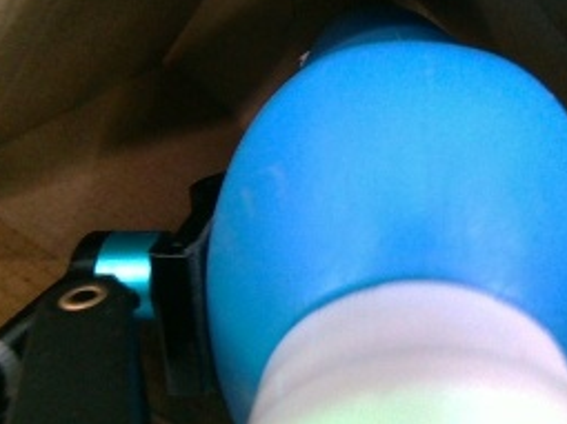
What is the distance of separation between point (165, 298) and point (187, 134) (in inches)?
3.94

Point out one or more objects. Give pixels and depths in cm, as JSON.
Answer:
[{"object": "blue bulb", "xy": [408, 220], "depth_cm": 6.5}]

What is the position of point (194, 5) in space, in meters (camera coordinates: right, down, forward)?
(-0.035, -0.081, 0.191)

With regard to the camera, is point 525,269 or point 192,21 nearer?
point 525,269

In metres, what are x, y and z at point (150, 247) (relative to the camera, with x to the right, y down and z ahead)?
(-0.023, 0.006, 0.086)

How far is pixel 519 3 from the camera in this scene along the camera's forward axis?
0.255ft

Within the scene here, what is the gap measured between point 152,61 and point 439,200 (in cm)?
15.1

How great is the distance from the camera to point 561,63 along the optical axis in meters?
0.092

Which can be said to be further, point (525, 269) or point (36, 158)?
point (36, 158)

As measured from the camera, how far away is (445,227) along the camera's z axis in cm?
6.4

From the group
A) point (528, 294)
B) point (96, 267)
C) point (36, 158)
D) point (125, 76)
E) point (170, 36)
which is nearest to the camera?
point (528, 294)

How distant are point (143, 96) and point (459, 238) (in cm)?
13.4

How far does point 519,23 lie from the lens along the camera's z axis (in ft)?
0.314

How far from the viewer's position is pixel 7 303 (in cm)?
7.0

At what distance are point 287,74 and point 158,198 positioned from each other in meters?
0.111

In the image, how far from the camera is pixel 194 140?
0.568ft

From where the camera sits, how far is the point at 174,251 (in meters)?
0.084

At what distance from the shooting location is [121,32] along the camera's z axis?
0.414 ft
